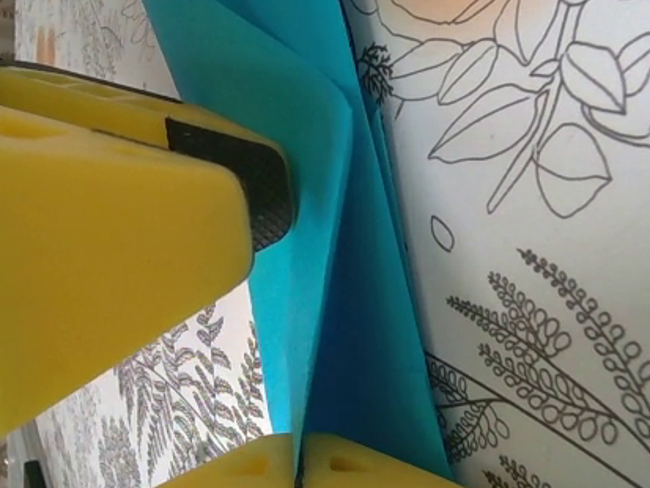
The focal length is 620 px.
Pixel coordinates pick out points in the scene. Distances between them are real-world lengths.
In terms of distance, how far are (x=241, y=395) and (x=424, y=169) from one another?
0.078 metres

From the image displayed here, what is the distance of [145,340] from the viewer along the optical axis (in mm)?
71

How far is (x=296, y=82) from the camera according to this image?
0.101 metres

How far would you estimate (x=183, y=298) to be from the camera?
0.242ft

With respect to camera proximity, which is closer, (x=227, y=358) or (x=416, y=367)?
(x=416, y=367)

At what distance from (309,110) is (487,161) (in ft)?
0.111

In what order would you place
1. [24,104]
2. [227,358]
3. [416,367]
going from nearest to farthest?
1. [416,367]
2. [24,104]
3. [227,358]

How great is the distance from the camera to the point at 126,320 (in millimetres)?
70

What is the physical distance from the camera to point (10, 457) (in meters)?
0.621

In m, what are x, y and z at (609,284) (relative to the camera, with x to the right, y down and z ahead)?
(0.029, 0.004, 0.064)

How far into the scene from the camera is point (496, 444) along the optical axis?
77 mm

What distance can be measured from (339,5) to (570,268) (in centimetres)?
5.5

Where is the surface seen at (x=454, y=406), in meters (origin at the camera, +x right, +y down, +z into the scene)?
(0.017, 0.022, 0.083)

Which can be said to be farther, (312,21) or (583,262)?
(312,21)

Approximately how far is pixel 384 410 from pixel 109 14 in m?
0.196

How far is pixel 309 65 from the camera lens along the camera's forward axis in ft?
0.323

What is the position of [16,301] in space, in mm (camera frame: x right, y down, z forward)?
(-32, 6, 62)

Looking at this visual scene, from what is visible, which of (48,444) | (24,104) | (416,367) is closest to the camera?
(416,367)

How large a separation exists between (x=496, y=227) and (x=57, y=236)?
0.050m

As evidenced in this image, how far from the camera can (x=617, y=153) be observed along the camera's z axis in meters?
0.062

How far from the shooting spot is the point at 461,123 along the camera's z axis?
0.079 metres

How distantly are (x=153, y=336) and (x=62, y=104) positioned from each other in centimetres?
5.6

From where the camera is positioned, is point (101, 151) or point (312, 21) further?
point (312, 21)
